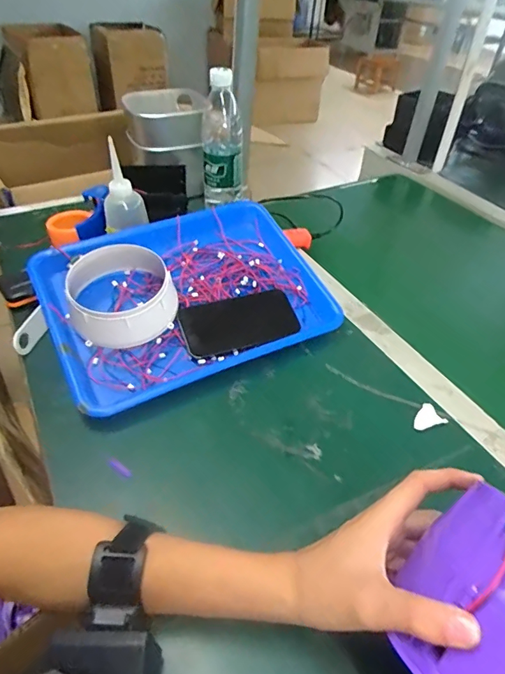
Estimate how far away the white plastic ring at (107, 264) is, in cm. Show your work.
Opposite edges: (65, 296), (178, 297)
Real size parallel to the image plane: about 13.4 cm
Size in the image = sqrt((178 - 65)^2 + (297 - 296)^2) = 113 px
Focal length: about 440 px
Depth = focal length * real size / size in the image = 440 * 13.4 / 113 = 52.2 cm
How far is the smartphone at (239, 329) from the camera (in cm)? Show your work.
Opposite edges: (182, 336), (294, 312)
Real size parallel to the image plane: about 14.0 cm
Size in the image = sqrt((294 - 182)^2 + (336 - 312)^2) = 115 px
Depth = focal length * real size / size in the image = 440 * 14.0 / 115 = 53.6 cm
